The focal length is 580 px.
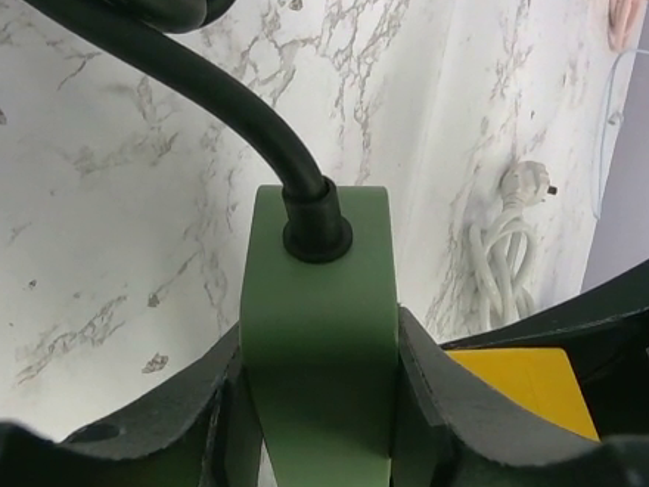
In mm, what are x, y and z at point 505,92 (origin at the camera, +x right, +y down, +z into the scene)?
(131, -110, 419)

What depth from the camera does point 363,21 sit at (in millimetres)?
268

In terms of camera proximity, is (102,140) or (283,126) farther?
(102,140)

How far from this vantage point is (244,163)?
0.742 ft

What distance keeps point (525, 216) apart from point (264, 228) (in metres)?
0.440

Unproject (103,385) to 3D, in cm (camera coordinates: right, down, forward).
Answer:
(-7.5, 4.8, 19.6)

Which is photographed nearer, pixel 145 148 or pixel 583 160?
pixel 145 148

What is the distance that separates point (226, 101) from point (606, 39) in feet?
2.083

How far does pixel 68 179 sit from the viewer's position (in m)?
0.171

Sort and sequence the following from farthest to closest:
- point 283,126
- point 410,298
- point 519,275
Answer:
point 519,275, point 410,298, point 283,126

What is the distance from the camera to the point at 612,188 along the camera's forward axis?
79.9 cm

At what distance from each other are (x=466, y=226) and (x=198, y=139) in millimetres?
255

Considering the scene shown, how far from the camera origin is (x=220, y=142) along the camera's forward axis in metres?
0.214

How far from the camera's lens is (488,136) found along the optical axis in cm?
41.1

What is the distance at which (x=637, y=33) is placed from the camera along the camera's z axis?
721 millimetres

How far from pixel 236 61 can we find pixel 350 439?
0.146 metres

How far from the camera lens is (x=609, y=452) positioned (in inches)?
1.43

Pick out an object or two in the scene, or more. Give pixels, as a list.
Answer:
- thick black cord (205, 84)
